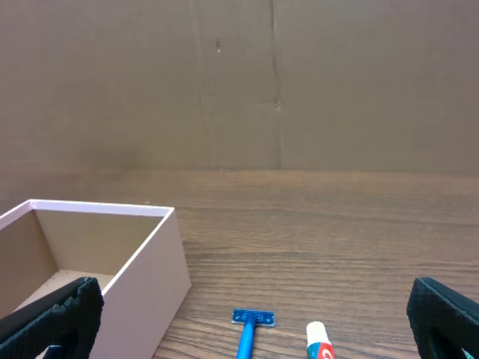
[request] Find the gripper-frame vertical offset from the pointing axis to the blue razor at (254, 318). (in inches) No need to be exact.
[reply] down by 7
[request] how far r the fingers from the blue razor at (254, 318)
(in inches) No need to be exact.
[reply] 9
